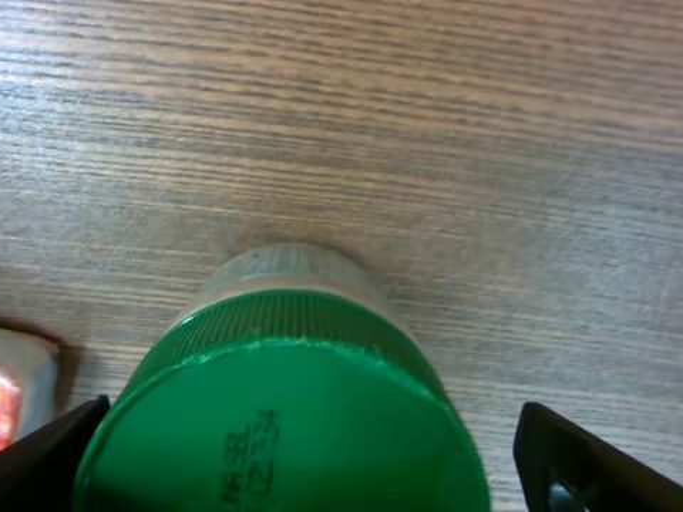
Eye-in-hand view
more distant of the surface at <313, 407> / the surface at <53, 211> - The surface at <53, 211>.
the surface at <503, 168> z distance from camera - 14.8 cm.
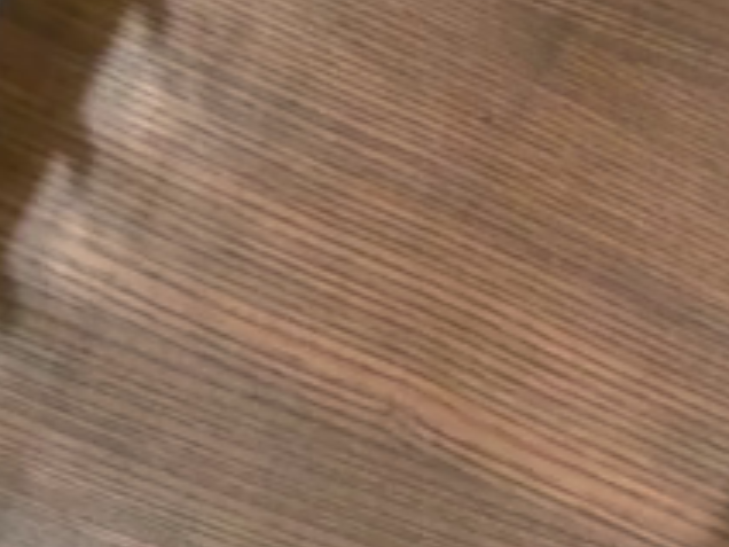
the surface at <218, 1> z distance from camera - 25.0 cm.
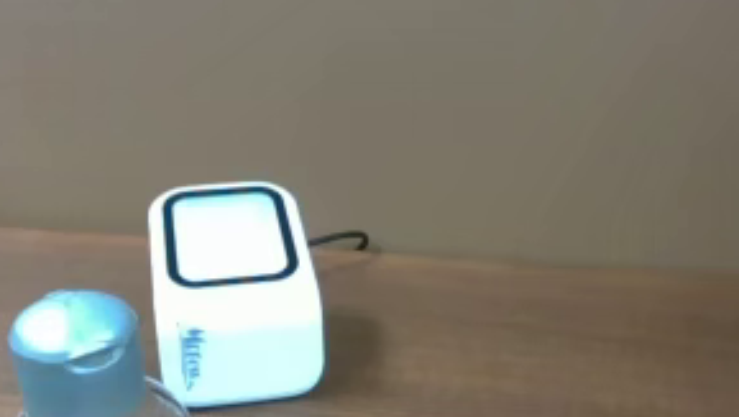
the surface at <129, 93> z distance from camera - 63.2 cm.
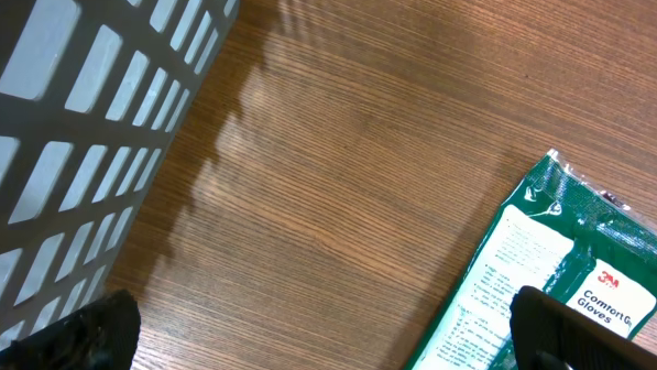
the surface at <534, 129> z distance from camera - 25.8 cm.
